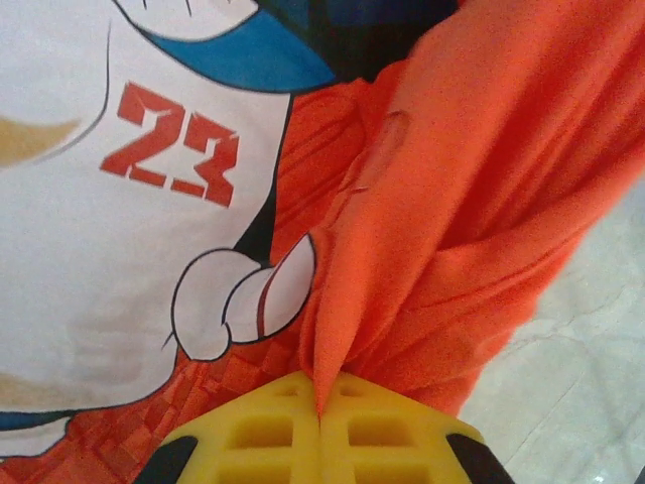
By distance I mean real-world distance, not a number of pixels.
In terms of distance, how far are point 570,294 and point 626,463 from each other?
0.116m

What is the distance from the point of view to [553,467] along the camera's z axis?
0.650 feet

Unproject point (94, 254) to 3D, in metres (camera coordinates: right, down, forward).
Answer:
(-0.058, 0.003, 0.102)

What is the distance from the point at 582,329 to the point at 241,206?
0.659 feet

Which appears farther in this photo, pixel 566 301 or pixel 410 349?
pixel 566 301

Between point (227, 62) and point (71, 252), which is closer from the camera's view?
point (71, 252)

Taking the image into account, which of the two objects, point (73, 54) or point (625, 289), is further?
point (625, 289)

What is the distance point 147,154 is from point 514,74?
9.8 centimetres

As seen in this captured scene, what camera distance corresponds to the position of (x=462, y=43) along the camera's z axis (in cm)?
9.8

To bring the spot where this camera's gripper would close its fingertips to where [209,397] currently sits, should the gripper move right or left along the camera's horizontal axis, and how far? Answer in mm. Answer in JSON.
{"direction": "left", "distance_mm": 31}

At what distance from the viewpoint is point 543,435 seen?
0.195 meters

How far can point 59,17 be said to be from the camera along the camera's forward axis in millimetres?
99

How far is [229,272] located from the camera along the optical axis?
11.9 centimetres

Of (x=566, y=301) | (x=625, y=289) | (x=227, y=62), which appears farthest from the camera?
(x=625, y=289)

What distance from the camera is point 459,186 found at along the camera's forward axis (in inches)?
3.98

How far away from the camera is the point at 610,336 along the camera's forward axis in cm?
22.9

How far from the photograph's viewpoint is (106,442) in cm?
10.0

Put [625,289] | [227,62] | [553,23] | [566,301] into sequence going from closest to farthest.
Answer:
[553,23] < [227,62] < [566,301] < [625,289]

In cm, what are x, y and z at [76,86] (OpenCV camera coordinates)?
(-6.2, -4.0, 10.1)

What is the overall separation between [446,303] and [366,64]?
0.090 metres

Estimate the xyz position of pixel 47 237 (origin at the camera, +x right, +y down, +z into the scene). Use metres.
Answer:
(-0.067, -0.001, 0.097)

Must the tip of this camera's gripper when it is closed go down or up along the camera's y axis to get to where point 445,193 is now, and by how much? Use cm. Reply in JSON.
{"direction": "up", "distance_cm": 4.8}

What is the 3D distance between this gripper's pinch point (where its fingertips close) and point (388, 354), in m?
0.025

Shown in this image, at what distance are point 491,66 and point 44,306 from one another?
0.408ft

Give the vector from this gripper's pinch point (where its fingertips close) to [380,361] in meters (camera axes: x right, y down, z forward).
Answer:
(0.017, -0.003, 0.016)

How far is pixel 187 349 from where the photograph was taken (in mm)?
111

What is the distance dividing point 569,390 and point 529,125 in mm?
171
